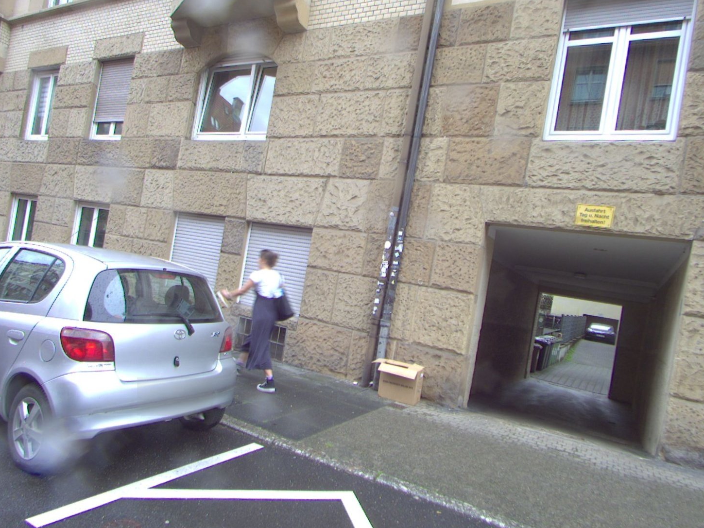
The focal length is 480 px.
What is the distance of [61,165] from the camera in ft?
36.9

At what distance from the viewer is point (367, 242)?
7.06m

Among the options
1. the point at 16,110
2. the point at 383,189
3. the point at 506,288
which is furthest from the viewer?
the point at 16,110

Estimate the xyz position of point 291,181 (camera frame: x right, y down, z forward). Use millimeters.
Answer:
(-985, -1288, 7836)

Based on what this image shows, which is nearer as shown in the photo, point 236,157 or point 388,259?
point 388,259

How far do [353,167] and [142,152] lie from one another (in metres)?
5.06

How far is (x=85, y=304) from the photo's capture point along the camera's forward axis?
10.4ft

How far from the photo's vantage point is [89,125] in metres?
11.0

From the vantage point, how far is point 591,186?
5708 mm

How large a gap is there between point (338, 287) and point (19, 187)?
9845 mm

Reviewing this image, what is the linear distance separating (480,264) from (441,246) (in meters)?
0.56

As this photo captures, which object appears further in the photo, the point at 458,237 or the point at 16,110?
the point at 16,110

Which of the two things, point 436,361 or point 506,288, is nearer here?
point 436,361

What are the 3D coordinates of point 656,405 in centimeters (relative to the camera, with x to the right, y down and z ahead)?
(410, 185, 653)

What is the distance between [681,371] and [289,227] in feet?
18.3

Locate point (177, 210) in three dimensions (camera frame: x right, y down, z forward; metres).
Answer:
(-3.36, -0.99, 9.15)

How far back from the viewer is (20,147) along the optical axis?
40.1 ft

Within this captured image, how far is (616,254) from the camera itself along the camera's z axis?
7.20m

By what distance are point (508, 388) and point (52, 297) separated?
10420 millimetres

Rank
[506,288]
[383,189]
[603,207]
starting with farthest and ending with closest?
1. [506,288]
2. [383,189]
3. [603,207]

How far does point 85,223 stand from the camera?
36.7 feet

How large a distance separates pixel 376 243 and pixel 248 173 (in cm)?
281

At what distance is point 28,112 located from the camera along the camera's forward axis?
41.0 feet
